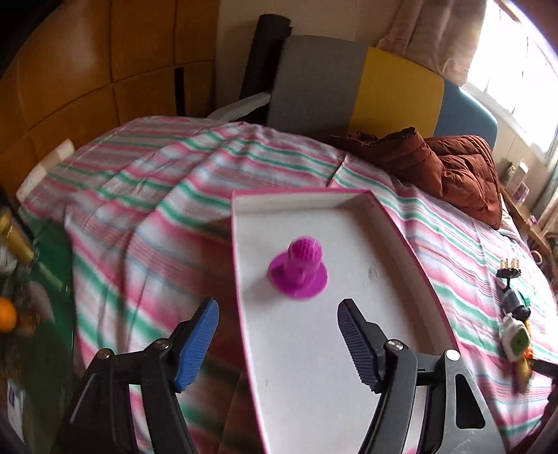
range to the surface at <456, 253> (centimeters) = 26.4
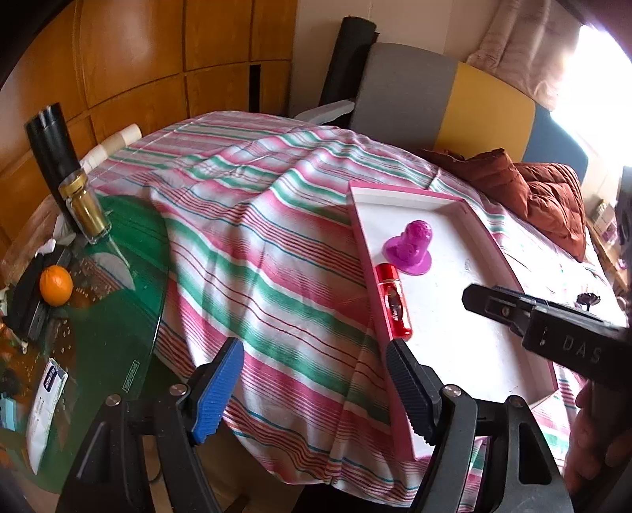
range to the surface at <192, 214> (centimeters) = 27.7
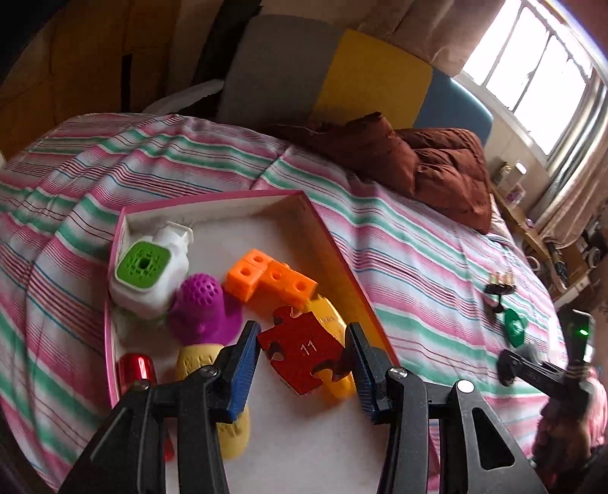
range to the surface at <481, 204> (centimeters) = 41.1
